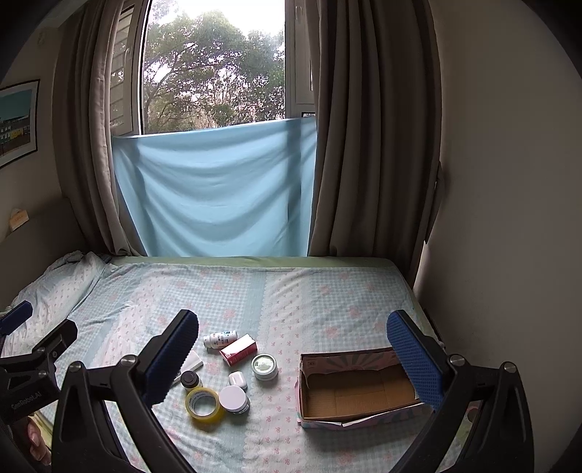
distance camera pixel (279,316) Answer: roughly 74.2 centimeters
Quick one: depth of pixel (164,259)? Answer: roughly 103.0 centimeters
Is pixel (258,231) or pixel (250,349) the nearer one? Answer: pixel (250,349)
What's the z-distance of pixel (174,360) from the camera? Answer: roughly 8.3 centimeters
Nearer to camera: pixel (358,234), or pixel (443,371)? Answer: pixel (443,371)
